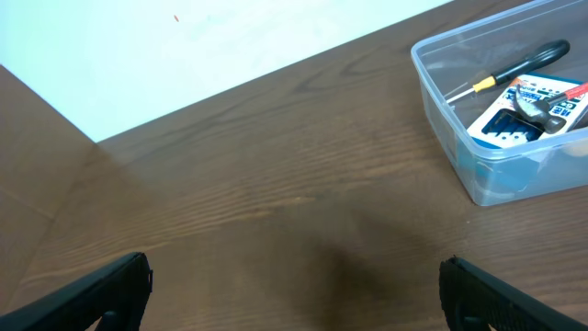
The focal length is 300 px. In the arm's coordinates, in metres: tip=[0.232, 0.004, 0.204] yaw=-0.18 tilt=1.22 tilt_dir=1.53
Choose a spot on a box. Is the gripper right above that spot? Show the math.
Box: at (531, 169)
Where the gripper would land: below the image
Offset right in the image ≈ 0.153 m
Offset up in the image ≈ 0.126 m
Image right, in the arm's axes = (cos(yaw), sin(yaw)) = (cos(-0.18), sin(-0.18)) = (0.984, -0.179)
Image up, in the arm's axes = (-sin(yaw), cos(yaw)) = (0.179, 0.984)
Move = offset right · image right + offset up · image up = 0.153 · (0.984, -0.179) + 0.126 · (0.179, 0.984) = (0.173, 0.097) m
New position = tip + move = (0.232, 0.004) + (0.173, 0.097) = (0.405, 0.101) m
Length of the move = √(0.173² + 0.097²) = 0.198 m
Lined up (within 0.02 m)? 0.198 ≥ 0.02, so no
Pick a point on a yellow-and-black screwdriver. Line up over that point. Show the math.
Yellow-and-black screwdriver: at (554, 50)
Where the gripper would land: below the image
Offset right in the image ≈ 0.250 m
Offset up in the image ≈ 0.285 m
Image right, in the arm's axes = (cos(yaw), sin(yaw)) = (cos(-0.18), sin(-0.18)) = (0.984, -0.179)
Image up, in the arm's axes = (-sin(yaw), cos(yaw)) = (0.179, 0.984)
Move = offset right · image right + offset up · image up = 0.250 · (0.984, -0.179) + 0.285 · (0.179, 0.984) = (0.297, 0.236) m
New position = tip + move = (0.232, 0.004) + (0.297, 0.236) = (0.529, 0.240) m
Length of the move = √(0.297² + 0.236²) = 0.379 m
Lined up already (within 0.02 m)? 0.379 ≥ 0.02, so no
